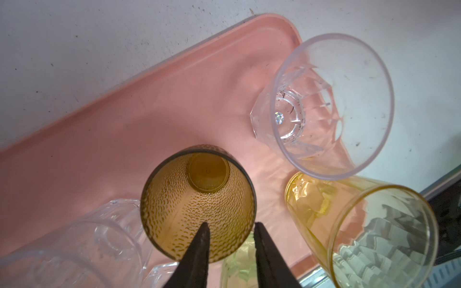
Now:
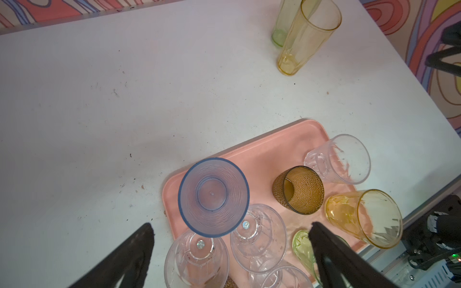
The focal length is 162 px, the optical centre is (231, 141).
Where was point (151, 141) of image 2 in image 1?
out of view
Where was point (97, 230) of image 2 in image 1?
out of view
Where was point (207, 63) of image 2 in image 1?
out of view
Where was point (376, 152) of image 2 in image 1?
[401, 78]
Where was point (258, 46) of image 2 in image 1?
out of view
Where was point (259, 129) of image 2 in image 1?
[154, 48]
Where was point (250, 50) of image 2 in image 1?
out of view
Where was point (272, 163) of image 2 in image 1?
[185, 122]
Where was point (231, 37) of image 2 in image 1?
out of view
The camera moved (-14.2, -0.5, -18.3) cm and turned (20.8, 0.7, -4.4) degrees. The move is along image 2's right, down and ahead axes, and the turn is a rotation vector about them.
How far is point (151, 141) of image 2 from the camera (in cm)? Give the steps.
Same point in image 1: out of view, so can't triangulate
Estimated depth ~ 33.4 cm
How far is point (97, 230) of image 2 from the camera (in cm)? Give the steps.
Same point in image 1: out of view, so can't triangulate
Estimated depth ~ 28.1 cm
